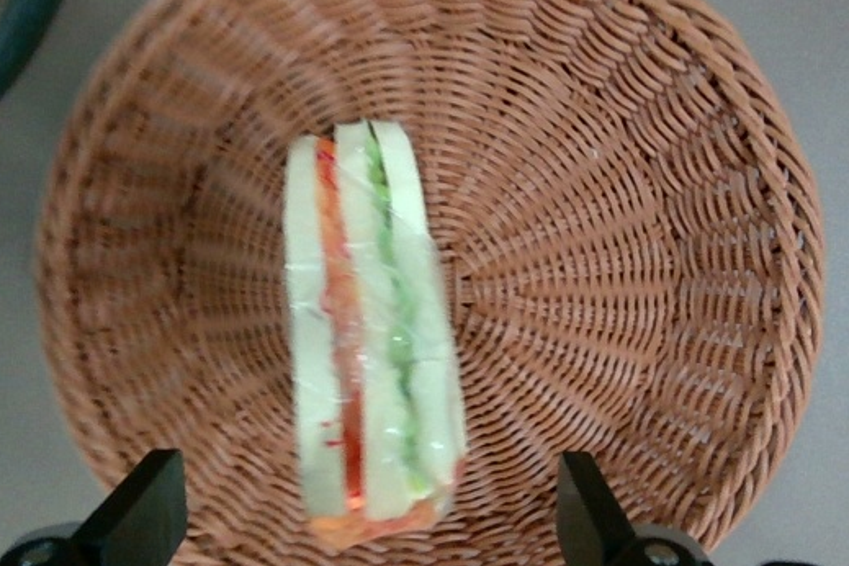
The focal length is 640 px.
Estimate how far from the lens the reddish-brown wicker basket is. Report lengths in centimeters.
26.6 cm

How wide is the sandwich, for grasping purposes (centimeters)?
5.0 cm

depth from camera for the sandwich
Report lengths in centimeters.
19.2 cm

